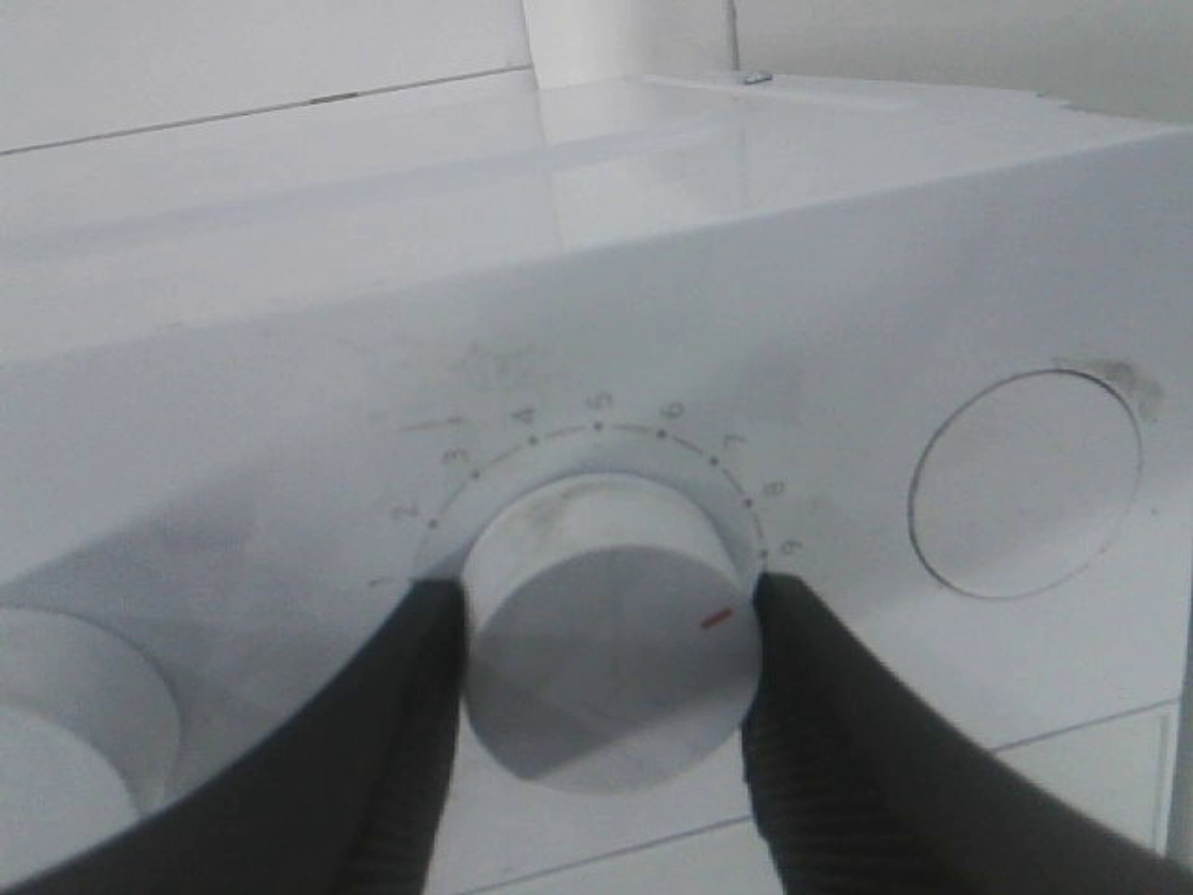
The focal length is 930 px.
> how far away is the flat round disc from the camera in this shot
I'd estimate 14.1 cm.
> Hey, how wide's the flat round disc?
Somewhere near 3.8 cm.
